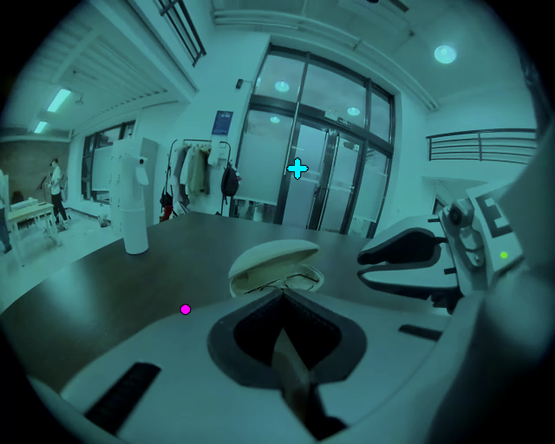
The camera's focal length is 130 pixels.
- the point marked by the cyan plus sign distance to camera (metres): 2.4
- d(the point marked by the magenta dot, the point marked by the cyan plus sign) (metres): 2.5
